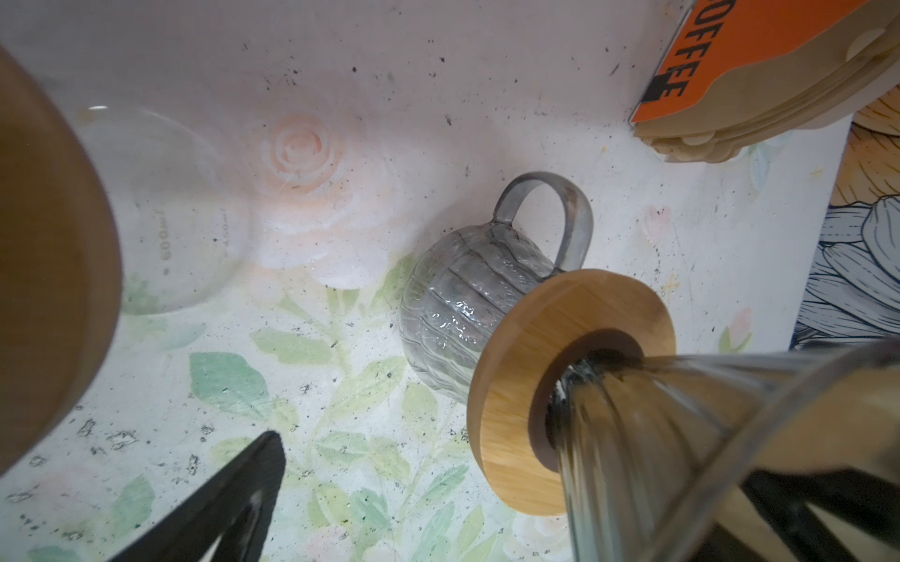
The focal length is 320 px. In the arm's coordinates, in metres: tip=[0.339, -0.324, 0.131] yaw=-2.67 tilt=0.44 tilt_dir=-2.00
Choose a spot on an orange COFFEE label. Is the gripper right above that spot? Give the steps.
Orange COFFEE label: at (732, 33)
Spot straight below the gripper: (371, 319)
Error right in the image ~ 0.228 m
Error up in the image ~ 0.167 m
Image right, in the arm's axes = (cos(yaw), sin(yaw)) = (cos(-2.67), sin(-2.67)) = (-0.891, -0.454)
Image up, in the arm's axes = (-sin(yaw), cos(yaw)) = (0.454, -0.891)
Move = error right * image right + error up * image up = 0.228 * (-0.891, -0.454) + 0.167 * (0.454, -0.891) = (-0.127, -0.252) m
Goal = tip + move = (0.339, -0.324) + (-0.127, -0.252) = (0.212, -0.576) m
Length of the move = sqrt((-0.127)**2 + (-0.252)**2) = 0.282 m
Lined up (within 0.02 m)? 0.282 >= 0.02, so no
